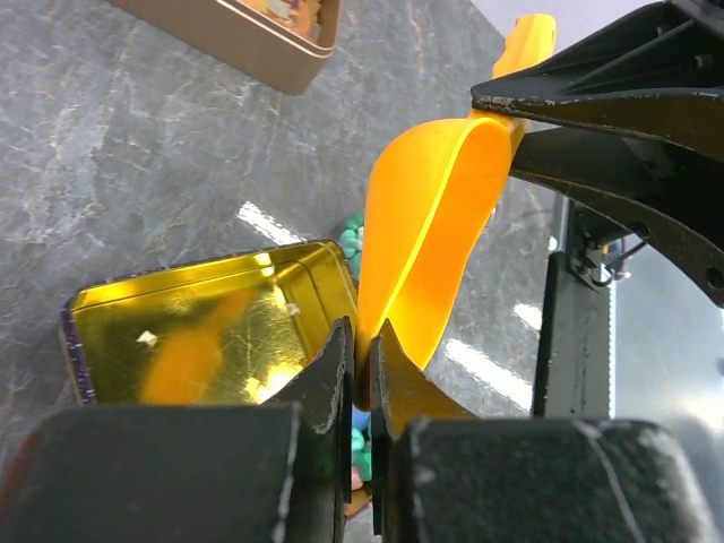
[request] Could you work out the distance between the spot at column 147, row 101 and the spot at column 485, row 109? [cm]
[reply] ~26.2 cm
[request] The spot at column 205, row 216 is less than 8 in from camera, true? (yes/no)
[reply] No
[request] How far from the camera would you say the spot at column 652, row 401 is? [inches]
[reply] ~24.0 in
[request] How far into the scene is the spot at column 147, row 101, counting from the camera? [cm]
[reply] ~32.6 cm
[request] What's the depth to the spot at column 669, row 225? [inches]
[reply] ~6.3 in
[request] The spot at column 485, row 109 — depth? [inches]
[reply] ~7.4 in
